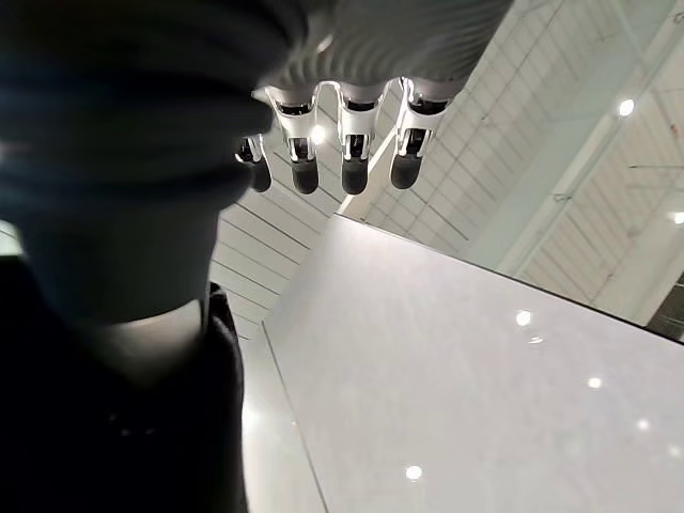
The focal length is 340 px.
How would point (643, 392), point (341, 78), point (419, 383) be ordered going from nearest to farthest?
point (341, 78), point (643, 392), point (419, 383)

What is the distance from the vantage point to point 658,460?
0.34m

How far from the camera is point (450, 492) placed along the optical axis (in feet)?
1.64

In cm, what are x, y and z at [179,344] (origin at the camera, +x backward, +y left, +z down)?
(-11.1, 4.8, 2.3)

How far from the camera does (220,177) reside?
2.69 inches

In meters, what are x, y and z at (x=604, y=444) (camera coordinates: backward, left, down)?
(-0.385, -0.325, 0.197)

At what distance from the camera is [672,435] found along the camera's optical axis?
0.34m

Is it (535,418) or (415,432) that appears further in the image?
(415,432)

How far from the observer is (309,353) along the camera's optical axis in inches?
42.94

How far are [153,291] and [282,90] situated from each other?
0.214ft

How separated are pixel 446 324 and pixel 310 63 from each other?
0.69 m

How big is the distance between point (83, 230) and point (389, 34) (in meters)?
0.08

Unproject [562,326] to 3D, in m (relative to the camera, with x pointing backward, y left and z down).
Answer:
(-0.509, -0.363, 0.080)

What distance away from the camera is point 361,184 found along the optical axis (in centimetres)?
18.5

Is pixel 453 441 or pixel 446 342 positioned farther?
pixel 446 342

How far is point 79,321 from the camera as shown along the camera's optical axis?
0.294 ft

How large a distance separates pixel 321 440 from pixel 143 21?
34.95 inches

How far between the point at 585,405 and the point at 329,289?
873 mm

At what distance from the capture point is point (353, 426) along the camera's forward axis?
0.75 metres

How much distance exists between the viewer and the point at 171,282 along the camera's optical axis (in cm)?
8.0

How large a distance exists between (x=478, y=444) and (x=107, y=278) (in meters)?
0.57

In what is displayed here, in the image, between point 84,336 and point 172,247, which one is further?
point 84,336

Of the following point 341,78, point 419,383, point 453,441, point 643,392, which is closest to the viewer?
point 341,78
